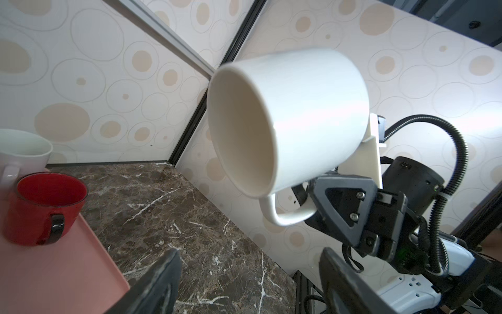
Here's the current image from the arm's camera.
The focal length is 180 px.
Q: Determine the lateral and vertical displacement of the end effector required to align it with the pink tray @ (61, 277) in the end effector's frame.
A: Left: 299 mm, down: 201 mm.
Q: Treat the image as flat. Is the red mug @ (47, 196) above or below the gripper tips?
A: Above.
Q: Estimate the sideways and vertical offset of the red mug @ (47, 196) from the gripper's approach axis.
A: Left: 372 mm, down: 121 mm.
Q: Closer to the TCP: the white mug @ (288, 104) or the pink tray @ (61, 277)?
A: The white mug.
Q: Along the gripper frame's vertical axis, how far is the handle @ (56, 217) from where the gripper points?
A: Down: 115 mm.
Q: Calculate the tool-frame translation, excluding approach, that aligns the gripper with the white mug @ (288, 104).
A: Right: 21 mm, up: 70 mm.
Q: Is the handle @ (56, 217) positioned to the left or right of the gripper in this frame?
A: Left.
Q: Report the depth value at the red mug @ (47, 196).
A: Around 326 mm.
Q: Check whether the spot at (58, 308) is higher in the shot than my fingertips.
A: No.
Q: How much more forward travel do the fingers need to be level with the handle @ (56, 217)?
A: Around 148 mm.
